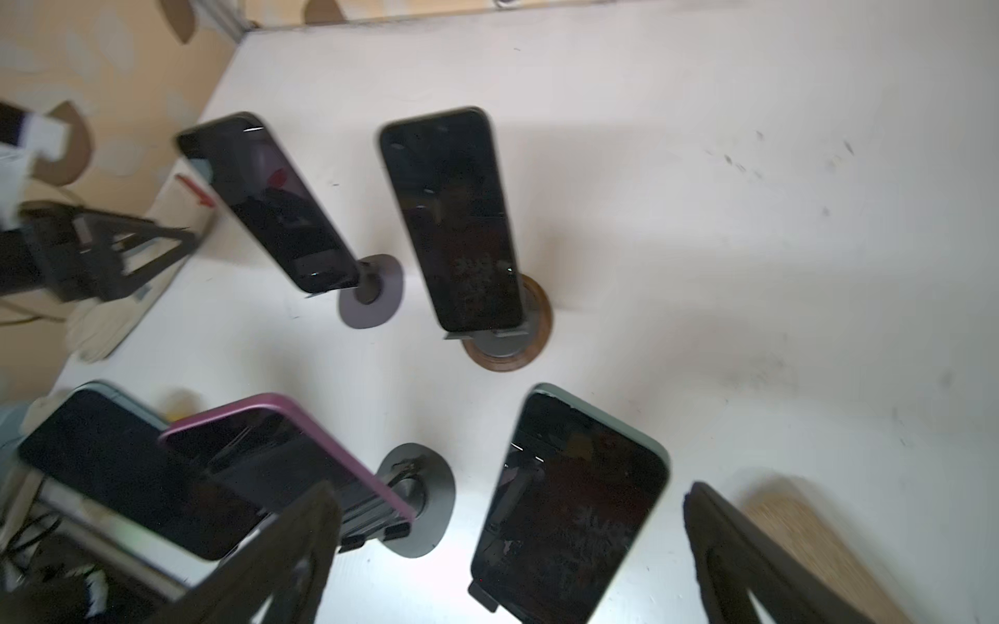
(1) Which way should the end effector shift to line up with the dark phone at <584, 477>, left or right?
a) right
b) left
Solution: a
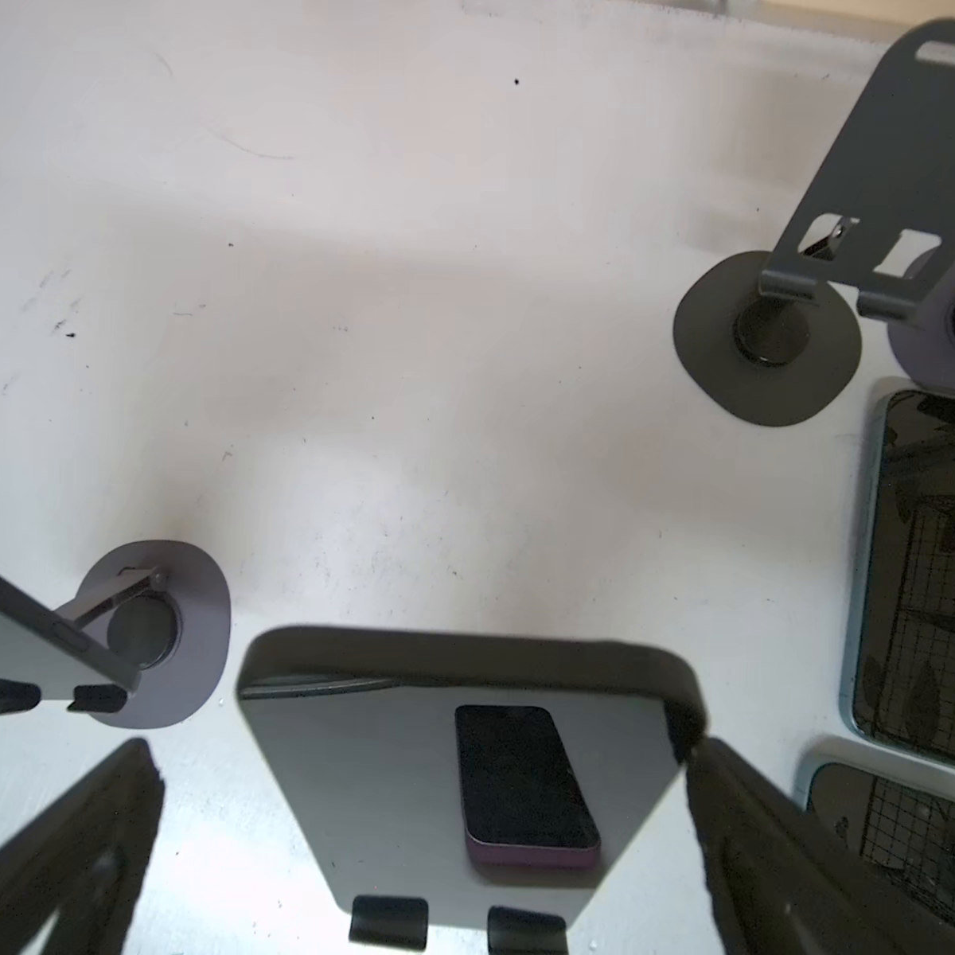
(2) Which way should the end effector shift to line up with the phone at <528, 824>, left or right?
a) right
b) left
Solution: a
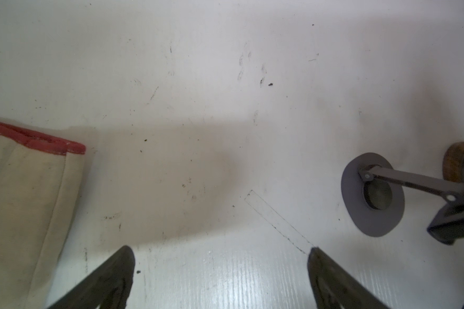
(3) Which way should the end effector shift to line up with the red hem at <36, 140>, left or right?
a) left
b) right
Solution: a
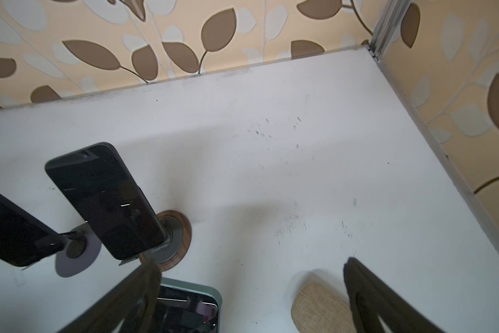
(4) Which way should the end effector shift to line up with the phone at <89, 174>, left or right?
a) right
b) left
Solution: b
